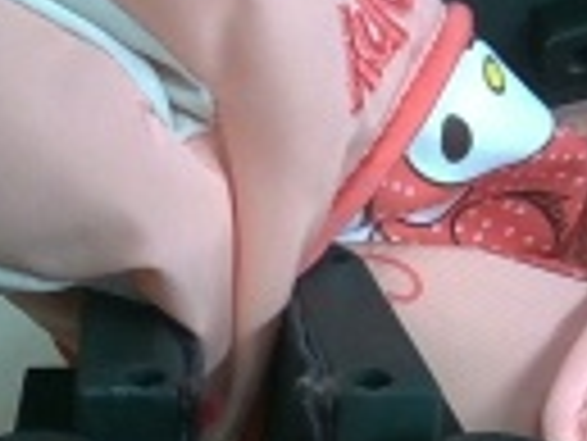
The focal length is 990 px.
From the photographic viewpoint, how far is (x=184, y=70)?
8.8 centimetres

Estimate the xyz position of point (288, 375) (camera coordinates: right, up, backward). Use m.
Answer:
(-0.001, -0.013, -0.086)

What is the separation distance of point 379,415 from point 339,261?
2.8 centimetres

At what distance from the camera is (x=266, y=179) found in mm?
91

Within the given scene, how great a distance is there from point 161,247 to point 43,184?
1.2cm

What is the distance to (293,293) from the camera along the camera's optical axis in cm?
9.5

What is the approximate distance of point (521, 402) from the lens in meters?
0.100

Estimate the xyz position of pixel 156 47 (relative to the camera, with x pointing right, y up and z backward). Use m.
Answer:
(-0.012, 0.015, -0.087)

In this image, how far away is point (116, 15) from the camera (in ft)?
0.277

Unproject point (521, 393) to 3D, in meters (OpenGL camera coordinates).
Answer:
(0.022, -0.017, -0.101)

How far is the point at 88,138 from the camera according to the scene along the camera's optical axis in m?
0.079

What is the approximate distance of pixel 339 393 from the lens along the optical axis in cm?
7.7

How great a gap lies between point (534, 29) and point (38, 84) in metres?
0.052

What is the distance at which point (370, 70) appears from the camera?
0.102 meters

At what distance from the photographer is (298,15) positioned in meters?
0.089
